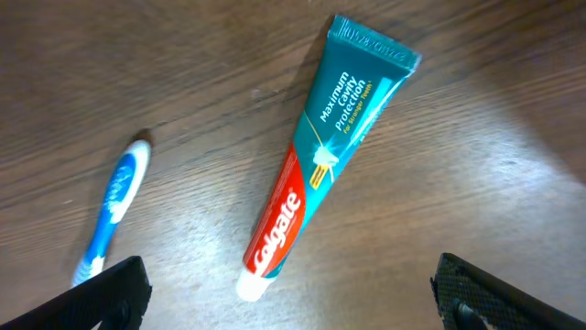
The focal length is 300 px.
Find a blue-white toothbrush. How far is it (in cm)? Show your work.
Position in the image: (124, 180)
Opposite edges: (100, 210), (121, 219)
Span in pixels = √((121 − 100)² + (219 − 210)²) = 23 px
Physical span ≈ 1.1 cm
Distance from the camera = focal length × physical span / span in pixels = 300 × 1.1 / 23 = 14.3 cm
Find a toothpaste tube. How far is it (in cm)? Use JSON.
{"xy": [367, 65], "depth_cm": 10.9}
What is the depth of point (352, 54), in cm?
10.9
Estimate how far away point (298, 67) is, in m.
0.119
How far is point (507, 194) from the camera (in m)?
0.147
